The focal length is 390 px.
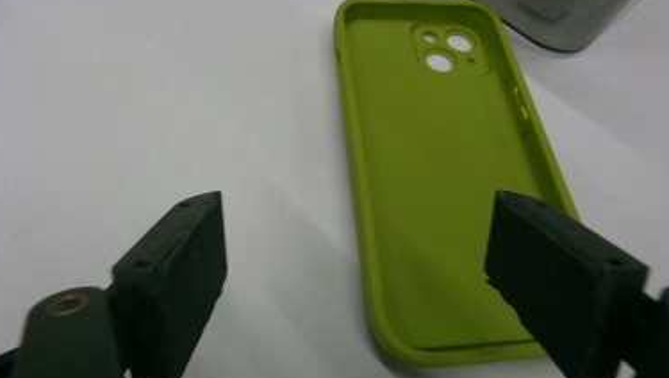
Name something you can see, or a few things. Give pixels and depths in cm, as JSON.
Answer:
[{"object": "lime-green soft plastic phone case", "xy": [446, 182], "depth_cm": 14.6}]

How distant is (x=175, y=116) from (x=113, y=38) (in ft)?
0.169

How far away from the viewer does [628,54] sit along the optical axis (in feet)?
0.635

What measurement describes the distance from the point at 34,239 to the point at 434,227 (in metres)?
0.132

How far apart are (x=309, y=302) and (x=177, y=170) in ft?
0.218

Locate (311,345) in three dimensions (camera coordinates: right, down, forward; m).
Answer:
(-0.007, 0.047, 0.117)

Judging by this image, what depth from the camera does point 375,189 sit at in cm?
14.1

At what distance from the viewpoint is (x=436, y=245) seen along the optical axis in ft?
0.441

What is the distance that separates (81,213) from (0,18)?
10.4 cm

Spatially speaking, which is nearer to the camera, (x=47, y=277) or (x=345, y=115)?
(x=47, y=277)

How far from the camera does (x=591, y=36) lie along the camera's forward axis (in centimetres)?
18.0

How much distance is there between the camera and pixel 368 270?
0.388 ft

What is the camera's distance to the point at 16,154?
5.22 inches

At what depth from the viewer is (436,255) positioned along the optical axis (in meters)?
0.133

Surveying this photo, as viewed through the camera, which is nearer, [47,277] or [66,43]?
[47,277]

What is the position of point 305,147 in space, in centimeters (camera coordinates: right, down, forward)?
(-1.1, -1.6, 14.8)

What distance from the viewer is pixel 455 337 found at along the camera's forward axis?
0.399ft

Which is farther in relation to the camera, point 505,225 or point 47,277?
point 47,277
